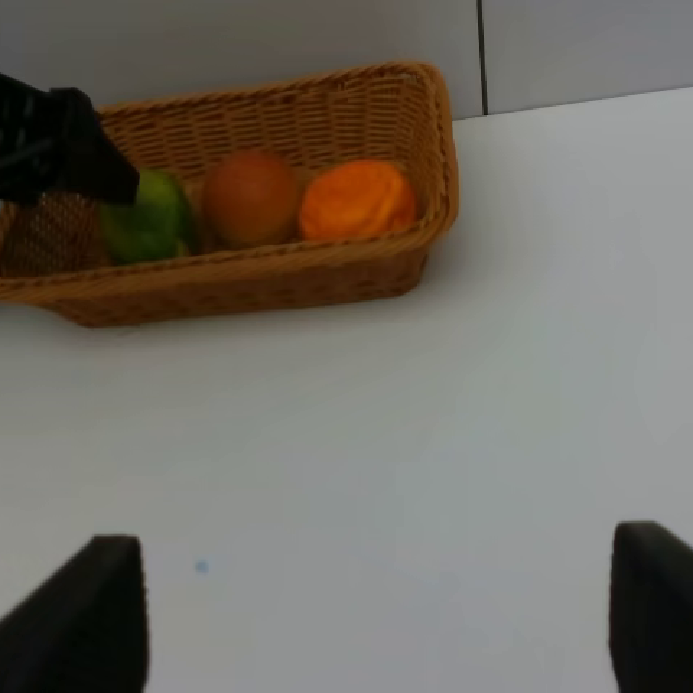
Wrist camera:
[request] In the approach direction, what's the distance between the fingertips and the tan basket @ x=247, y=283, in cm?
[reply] 39.2
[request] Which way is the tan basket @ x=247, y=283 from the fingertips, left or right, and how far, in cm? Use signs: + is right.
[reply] -6.3
